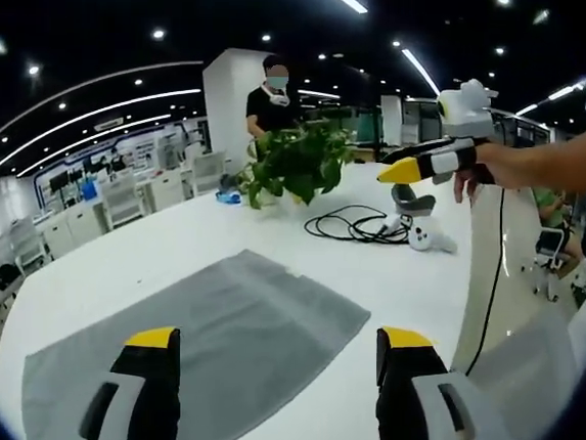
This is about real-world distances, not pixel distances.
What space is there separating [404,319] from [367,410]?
0.165m

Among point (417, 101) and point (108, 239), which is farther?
point (417, 101)

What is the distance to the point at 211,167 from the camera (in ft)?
8.796

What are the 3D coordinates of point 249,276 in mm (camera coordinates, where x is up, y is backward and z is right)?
(-119, -440, -93)

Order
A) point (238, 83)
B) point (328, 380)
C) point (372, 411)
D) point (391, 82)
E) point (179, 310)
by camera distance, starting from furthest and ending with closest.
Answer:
1. point (391, 82)
2. point (238, 83)
3. point (179, 310)
4. point (328, 380)
5. point (372, 411)

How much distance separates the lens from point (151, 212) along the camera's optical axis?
2197 millimetres

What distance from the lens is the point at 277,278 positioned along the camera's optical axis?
42.7 centimetres

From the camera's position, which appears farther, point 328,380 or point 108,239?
point 108,239

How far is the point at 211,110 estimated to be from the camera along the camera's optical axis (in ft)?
11.695

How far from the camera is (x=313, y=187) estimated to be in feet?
2.047

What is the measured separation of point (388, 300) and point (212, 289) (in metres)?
0.340

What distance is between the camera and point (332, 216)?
68.6cm

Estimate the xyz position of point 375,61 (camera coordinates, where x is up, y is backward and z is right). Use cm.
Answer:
(371.7, -379.7, 193.2)

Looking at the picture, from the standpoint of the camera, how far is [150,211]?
2198 mm

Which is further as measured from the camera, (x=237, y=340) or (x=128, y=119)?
(x=128, y=119)

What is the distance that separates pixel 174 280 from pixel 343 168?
50.75 inches

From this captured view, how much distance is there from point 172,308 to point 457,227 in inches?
31.41

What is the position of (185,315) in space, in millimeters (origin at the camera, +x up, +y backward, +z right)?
(-172, -334, -196)

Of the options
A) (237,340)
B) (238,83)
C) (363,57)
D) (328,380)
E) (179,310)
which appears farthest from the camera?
(363,57)

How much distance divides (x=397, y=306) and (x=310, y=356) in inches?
6.79

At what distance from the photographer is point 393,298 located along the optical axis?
13.35 inches

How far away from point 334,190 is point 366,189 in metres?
0.148

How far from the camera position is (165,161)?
2953 millimetres
